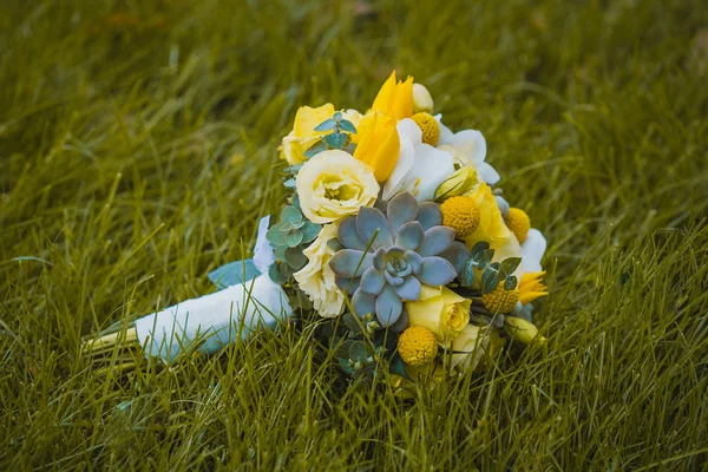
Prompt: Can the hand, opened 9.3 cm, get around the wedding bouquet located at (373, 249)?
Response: nope

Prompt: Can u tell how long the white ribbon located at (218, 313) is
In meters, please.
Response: 0.119

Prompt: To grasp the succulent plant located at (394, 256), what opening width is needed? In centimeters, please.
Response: 9.2

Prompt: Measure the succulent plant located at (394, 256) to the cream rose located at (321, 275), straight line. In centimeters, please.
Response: 5.8

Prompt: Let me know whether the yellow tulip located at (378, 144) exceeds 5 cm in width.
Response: nope

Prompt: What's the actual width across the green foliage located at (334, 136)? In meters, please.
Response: 0.030

